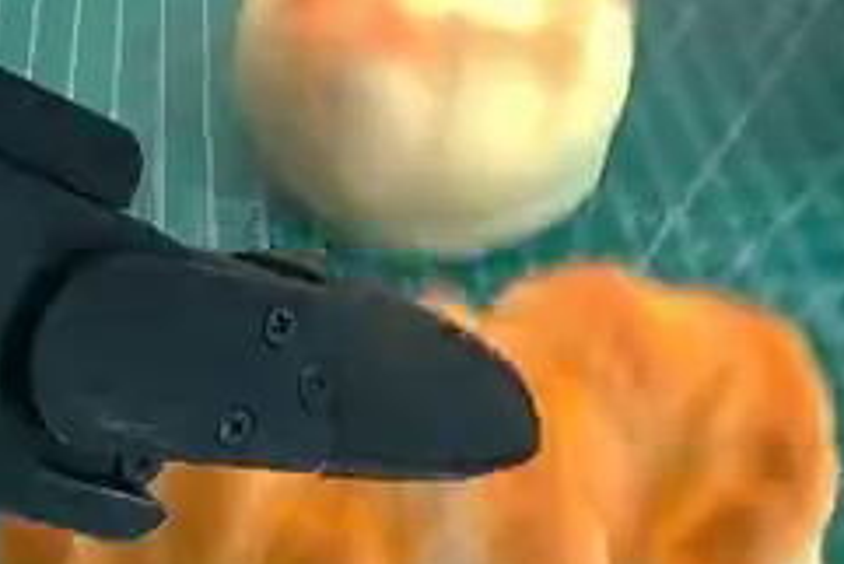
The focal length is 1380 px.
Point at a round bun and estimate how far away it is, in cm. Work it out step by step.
Position in the image: (432, 61)
Opposite edges: (237, 35), (630, 84)
Size in the image = sqrt((630 - 237)**2 + (84 - 35)**2) = 396 px
Real size ~ 7.1 cm
Depth = focal length * real size / size in the image = 1380 * 7.1 / 396 = 24.7 cm
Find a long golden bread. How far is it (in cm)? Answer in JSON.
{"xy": [453, 562], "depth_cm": 16.2}
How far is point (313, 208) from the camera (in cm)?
25.6
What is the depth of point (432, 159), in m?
0.234
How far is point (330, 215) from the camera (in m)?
0.253
